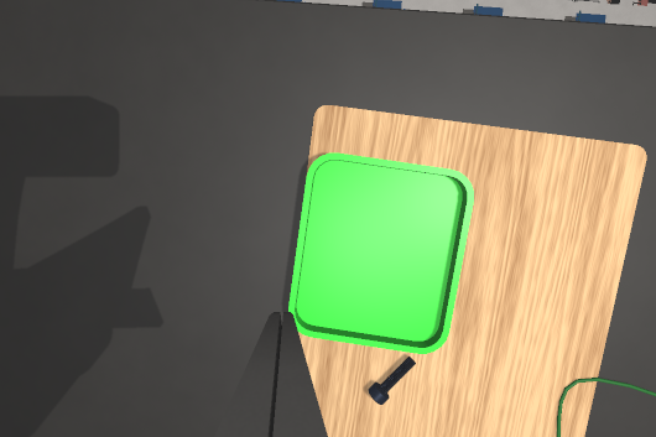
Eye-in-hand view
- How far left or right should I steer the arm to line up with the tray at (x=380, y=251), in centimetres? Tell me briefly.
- Roughly 6.8 cm to the right.
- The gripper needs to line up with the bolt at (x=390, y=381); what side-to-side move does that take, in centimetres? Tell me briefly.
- 7.5 cm to the right, roughly.
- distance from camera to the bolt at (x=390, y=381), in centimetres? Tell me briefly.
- Roughly 38.5 cm.
